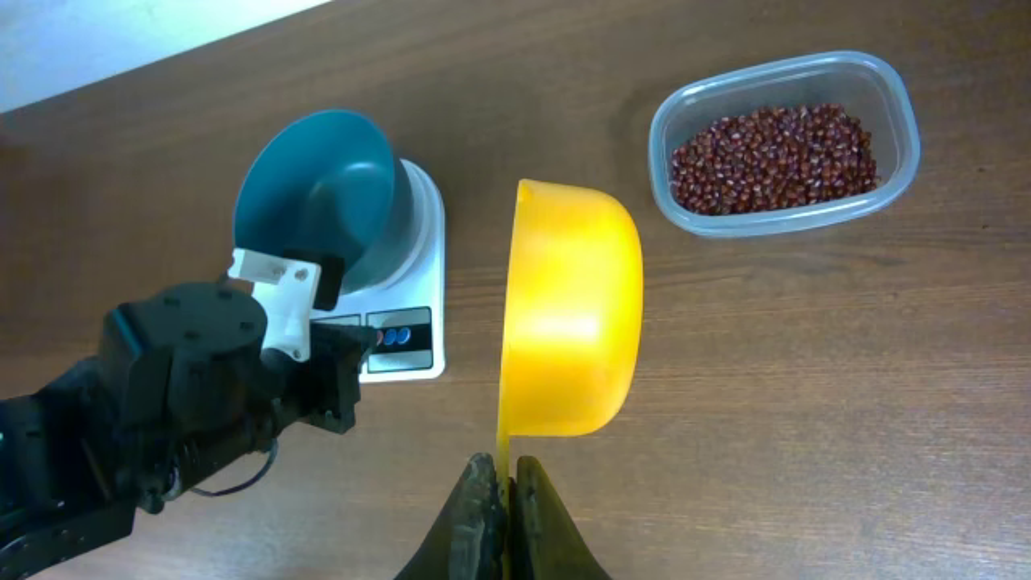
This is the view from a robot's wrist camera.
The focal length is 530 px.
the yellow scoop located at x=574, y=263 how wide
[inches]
1.0 in
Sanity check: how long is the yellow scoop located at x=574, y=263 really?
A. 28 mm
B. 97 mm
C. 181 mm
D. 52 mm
D
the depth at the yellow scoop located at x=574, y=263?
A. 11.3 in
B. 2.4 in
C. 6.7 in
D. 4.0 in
D
